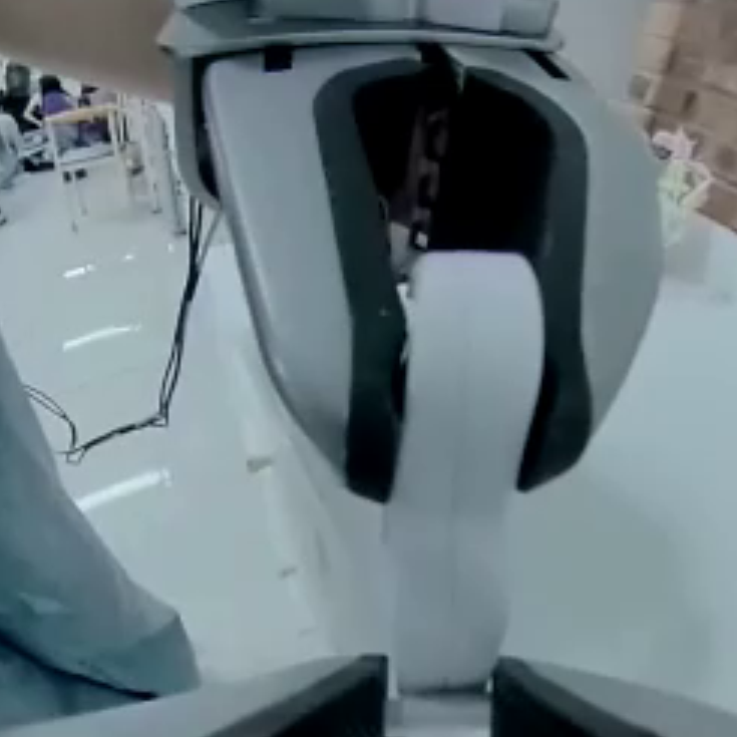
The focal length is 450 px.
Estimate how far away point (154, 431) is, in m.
1.388
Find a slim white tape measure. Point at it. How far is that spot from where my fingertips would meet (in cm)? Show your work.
Where the fingertips would meet: pixel (407, 651), depth: about 10.7 cm
Slim white tape measure: pixel (461, 374), depth: about 7.4 cm
Ahead = object depth - fingertip depth = 7.4 - 10.7 = -3.3 cm
Right of the fingertips: about 1.1 cm
Down from the fingertips: about -6.4 cm
Distance = sqrt(ahead^2 + right^2 + down^2) = sqrt((-3.3)^2 + 1.1^2 + (-6.4)^2) = 7.3 cm
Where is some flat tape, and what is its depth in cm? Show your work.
Location: (434, 630)
Edges: (394, 466), (517, 482)
Apparent size = sqrt((517 - 394)^2 + (482 - 466)^2) = 124 px
Physical size: about 2.3 cm
Depth = focal length * physical size / apparent size = 450 * 2.3 / 124 = 8.3 cm
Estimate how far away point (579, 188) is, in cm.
9.6
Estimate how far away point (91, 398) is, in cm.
148.3
